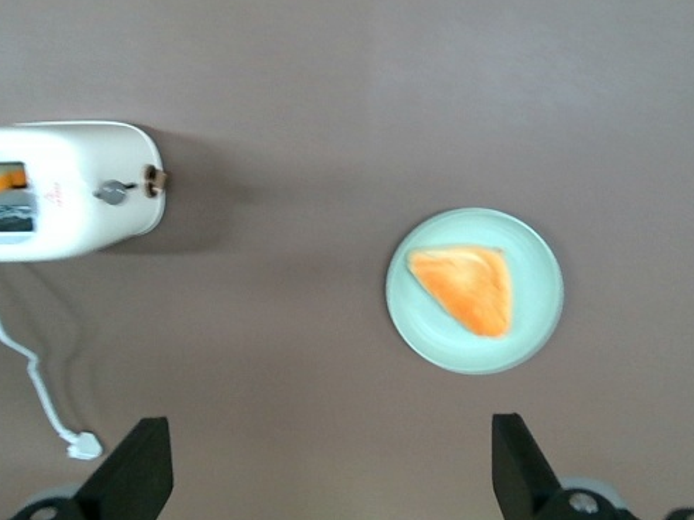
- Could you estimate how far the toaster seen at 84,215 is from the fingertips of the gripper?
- 44.8 cm
